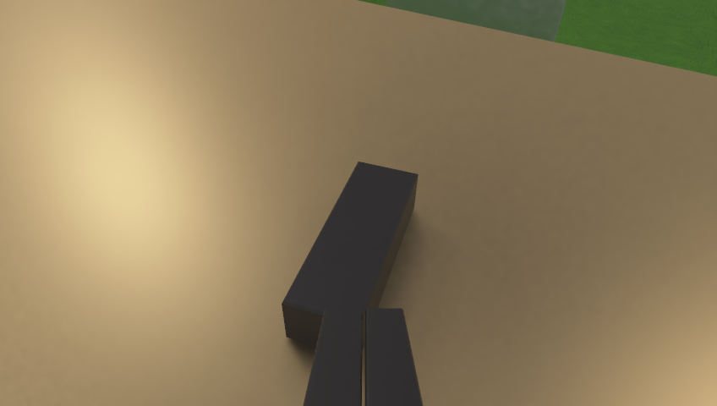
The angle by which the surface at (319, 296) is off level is 0°.
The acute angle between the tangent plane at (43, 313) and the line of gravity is 90°.
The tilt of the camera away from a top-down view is 48°.
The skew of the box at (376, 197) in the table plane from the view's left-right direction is 72°.
